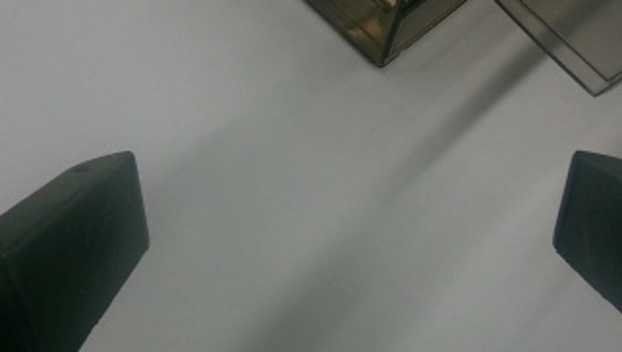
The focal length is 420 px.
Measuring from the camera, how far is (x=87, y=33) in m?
0.194

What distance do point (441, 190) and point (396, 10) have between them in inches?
2.96

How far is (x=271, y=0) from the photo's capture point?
0.207 meters

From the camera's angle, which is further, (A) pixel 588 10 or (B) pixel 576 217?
(A) pixel 588 10

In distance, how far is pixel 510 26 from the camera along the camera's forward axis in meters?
0.212

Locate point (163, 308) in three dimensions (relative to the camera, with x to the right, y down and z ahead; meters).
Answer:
(-0.053, 0.048, 0.153)

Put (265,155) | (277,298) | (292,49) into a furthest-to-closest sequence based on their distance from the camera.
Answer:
(292,49), (265,155), (277,298)

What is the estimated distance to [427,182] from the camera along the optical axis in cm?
17.8

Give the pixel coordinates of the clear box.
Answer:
(396, 0)

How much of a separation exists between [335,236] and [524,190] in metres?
0.086

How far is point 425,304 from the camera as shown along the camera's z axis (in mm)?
159

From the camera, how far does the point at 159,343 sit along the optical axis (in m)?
0.149

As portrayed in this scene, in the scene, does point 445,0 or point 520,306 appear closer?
point 520,306

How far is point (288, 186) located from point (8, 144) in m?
0.115

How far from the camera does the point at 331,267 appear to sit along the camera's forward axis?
6.38 inches

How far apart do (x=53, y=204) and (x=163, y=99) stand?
125 millimetres

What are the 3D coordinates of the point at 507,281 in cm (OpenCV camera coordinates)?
(7.8, 4.2, 16.5)

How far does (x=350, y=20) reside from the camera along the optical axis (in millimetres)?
188
